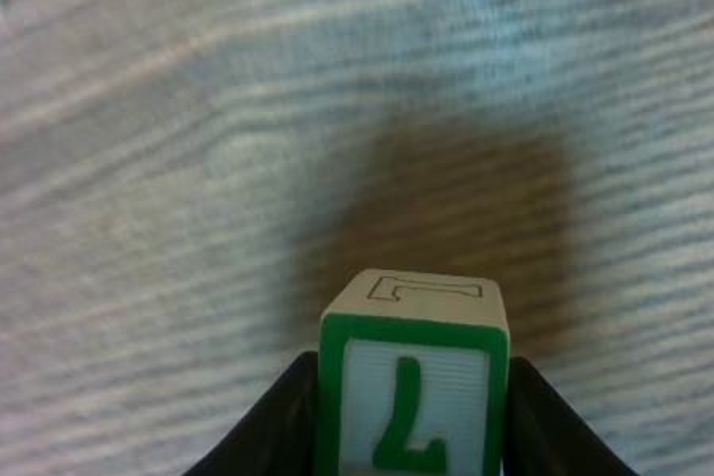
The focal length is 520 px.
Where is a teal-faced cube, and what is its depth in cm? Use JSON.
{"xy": [412, 333], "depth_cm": 7.5}
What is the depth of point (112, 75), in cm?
11.0
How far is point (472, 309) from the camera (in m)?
0.083
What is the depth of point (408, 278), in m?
0.099
